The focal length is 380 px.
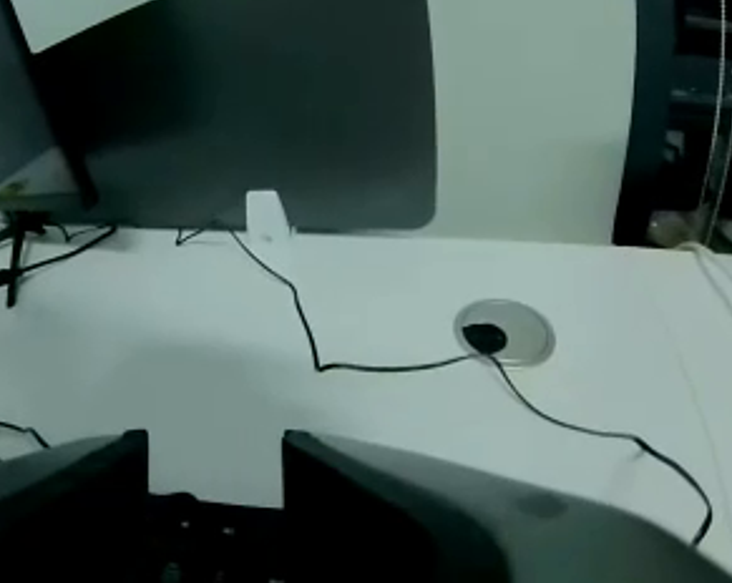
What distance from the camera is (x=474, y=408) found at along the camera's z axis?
22.8 cm

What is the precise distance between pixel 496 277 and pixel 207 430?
0.246m

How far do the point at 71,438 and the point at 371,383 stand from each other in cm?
19.6

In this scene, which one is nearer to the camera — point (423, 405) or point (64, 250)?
point (423, 405)

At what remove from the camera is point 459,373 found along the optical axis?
0.248 metres

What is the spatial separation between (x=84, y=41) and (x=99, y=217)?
243 mm

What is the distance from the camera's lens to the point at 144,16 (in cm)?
24.6

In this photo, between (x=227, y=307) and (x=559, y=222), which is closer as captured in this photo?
(x=227, y=307)

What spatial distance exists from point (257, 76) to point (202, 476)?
0.297 metres

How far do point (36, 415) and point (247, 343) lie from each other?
167 mm

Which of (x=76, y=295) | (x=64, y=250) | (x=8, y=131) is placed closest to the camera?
(x=8, y=131)

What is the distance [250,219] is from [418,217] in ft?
0.525

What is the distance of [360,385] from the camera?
9.45 inches

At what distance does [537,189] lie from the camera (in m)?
0.335

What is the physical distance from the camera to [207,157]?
333 mm

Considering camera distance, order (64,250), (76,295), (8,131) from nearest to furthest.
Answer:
(8,131), (76,295), (64,250)

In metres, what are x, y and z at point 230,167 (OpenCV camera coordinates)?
(-0.125, -0.121, 0.338)

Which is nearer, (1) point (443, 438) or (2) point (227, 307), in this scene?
(1) point (443, 438)

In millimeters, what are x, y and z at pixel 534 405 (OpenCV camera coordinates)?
(99, 65, 229)

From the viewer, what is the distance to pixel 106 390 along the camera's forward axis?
222 millimetres

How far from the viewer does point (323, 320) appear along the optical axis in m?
0.288

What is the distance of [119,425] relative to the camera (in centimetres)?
20.1

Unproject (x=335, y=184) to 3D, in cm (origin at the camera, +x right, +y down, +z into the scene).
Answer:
(-2.3, -9.4, 33.4)
